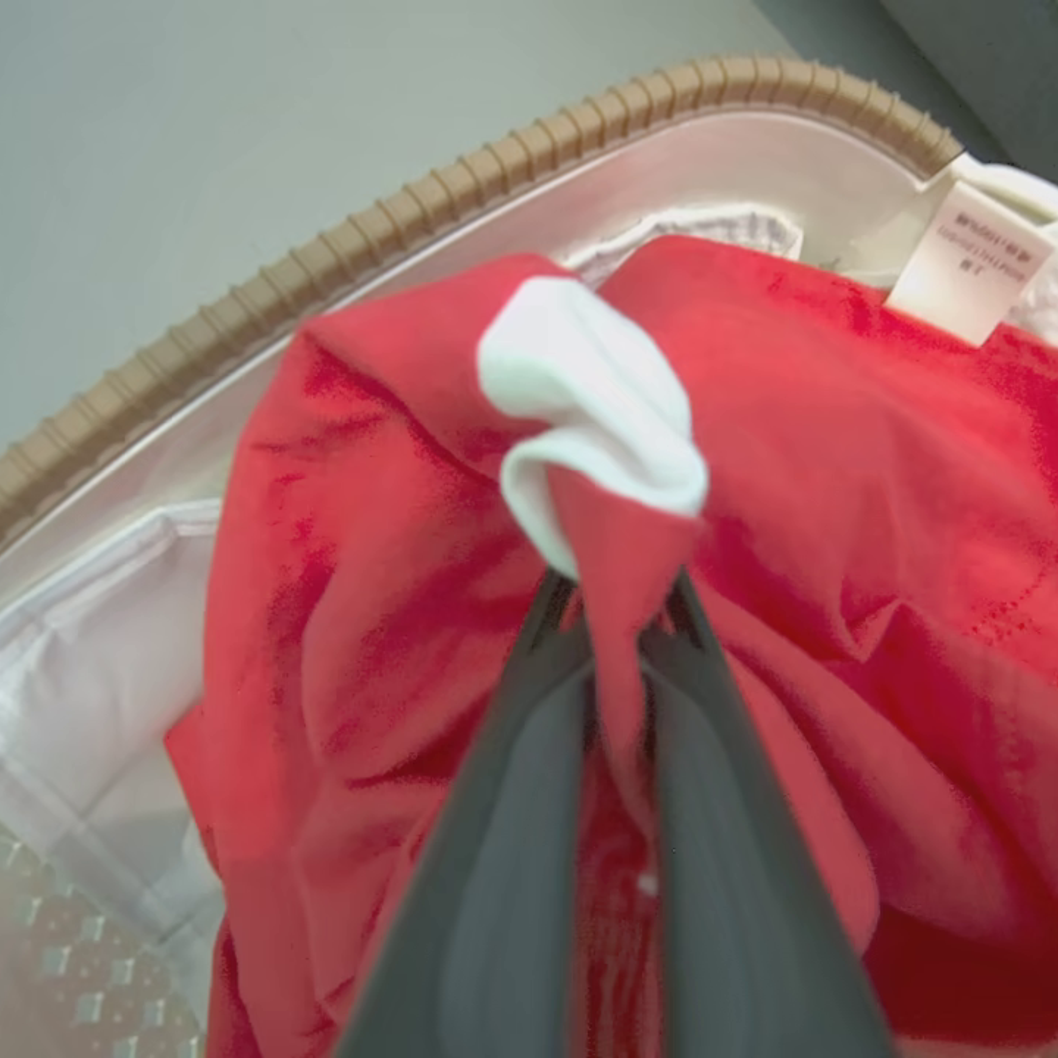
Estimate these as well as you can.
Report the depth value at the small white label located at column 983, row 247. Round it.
Roughly 16cm.
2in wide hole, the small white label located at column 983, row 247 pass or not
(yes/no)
Yes
